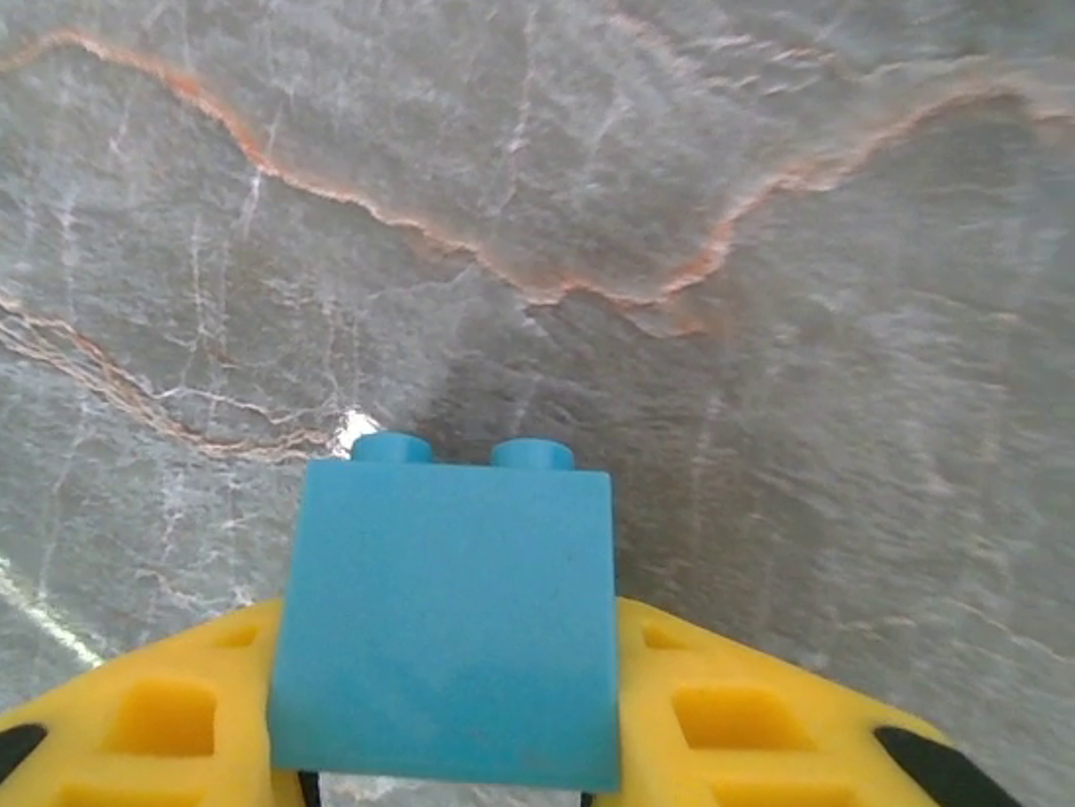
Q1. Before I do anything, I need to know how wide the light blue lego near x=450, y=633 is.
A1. Approximately 0.031 meters.

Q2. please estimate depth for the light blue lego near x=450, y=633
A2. Approximately 0.070 meters.

